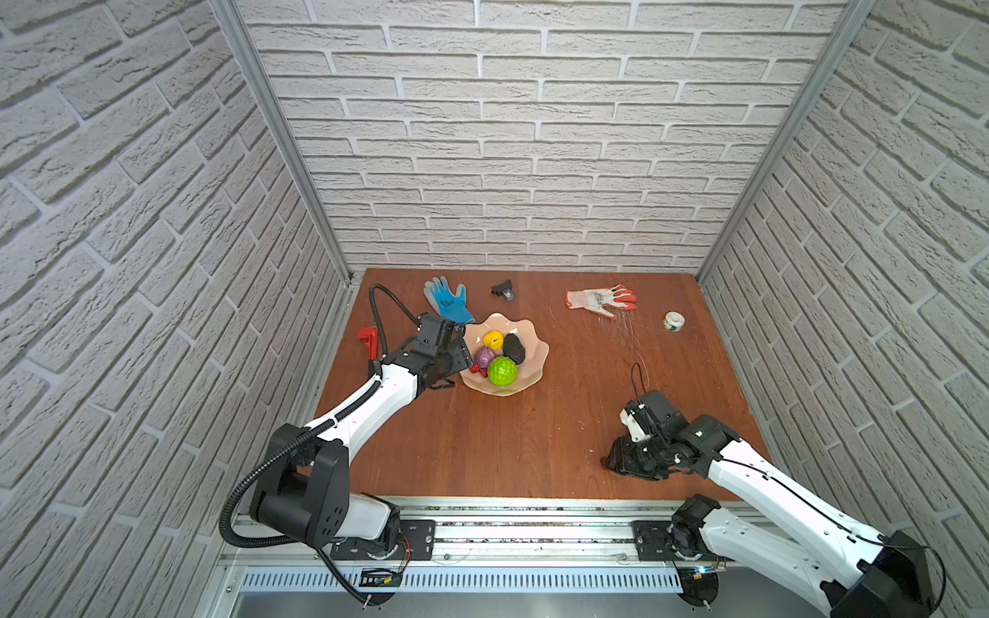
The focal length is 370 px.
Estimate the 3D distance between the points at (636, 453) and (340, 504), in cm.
51.1
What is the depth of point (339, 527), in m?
0.47
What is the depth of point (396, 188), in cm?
104.1
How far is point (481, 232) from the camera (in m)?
1.16
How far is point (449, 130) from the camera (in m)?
0.92
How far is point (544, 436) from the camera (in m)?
0.90
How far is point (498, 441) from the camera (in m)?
0.89
